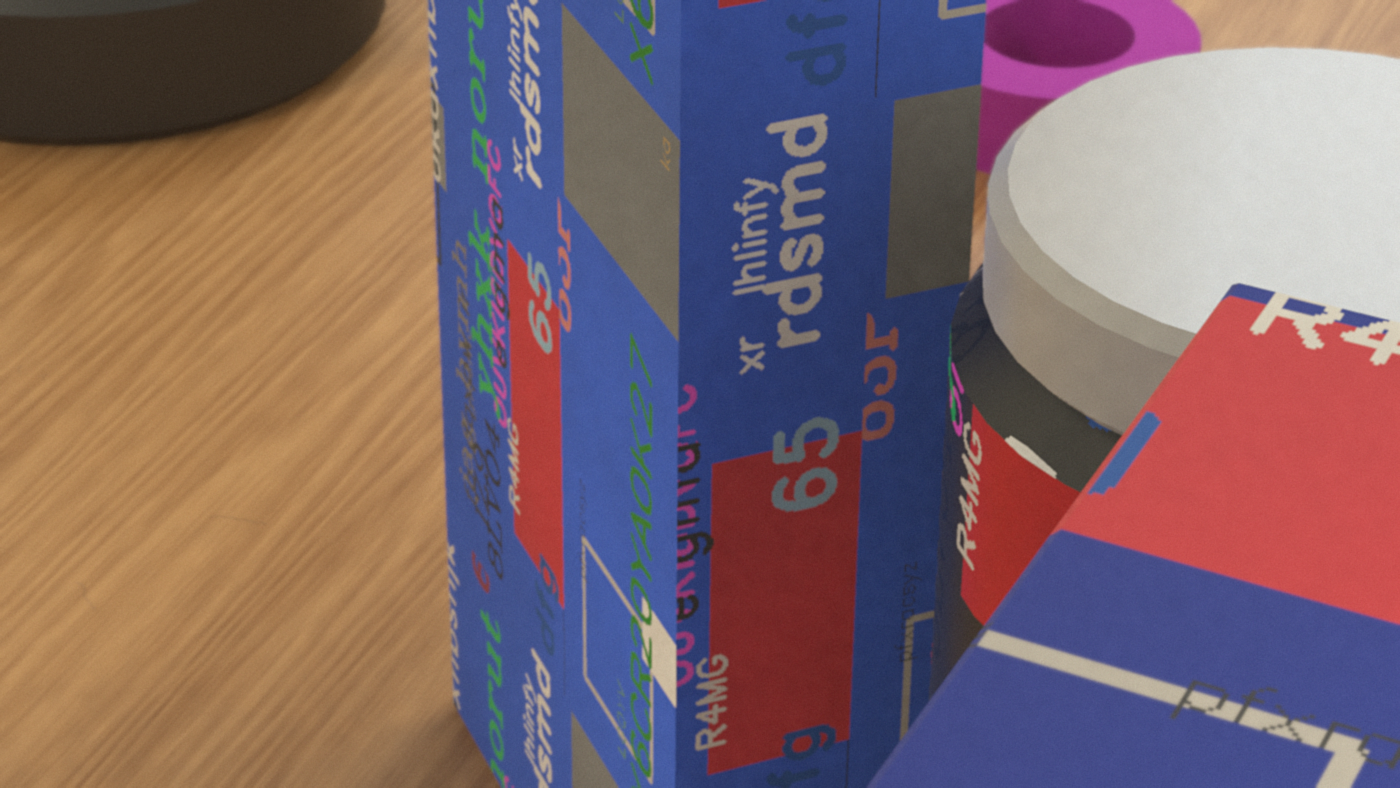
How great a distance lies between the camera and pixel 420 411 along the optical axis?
604 mm

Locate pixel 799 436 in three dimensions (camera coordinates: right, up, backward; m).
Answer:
(0.012, -0.005, -0.411)

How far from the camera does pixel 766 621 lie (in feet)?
1.39

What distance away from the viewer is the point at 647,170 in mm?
395

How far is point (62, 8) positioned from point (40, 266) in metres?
0.06

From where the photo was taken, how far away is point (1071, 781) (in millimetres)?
210

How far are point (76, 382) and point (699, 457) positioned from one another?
0.23m

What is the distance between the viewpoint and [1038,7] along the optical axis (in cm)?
70.6

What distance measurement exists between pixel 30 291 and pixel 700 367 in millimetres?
270

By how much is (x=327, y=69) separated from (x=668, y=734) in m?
0.30

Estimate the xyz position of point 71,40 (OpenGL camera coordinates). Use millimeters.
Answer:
(-124, 70, -669)

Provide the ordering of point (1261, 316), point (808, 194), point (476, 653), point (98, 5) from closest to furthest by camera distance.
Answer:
point (1261, 316) < point (808, 194) < point (476, 653) < point (98, 5)

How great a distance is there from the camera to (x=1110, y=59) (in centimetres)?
70.5

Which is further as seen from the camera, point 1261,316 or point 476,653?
point 476,653

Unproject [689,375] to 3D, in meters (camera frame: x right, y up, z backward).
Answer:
(-0.001, 0.002, -0.400)

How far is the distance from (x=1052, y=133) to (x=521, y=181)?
0.310ft

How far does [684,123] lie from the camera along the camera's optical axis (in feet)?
1.25

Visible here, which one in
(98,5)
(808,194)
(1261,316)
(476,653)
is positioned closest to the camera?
(1261,316)

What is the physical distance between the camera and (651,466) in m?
0.41

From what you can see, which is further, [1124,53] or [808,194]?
[1124,53]

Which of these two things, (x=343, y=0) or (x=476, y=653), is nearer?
(x=476, y=653)

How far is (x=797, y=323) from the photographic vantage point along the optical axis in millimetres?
402

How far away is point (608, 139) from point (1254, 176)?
0.08 m
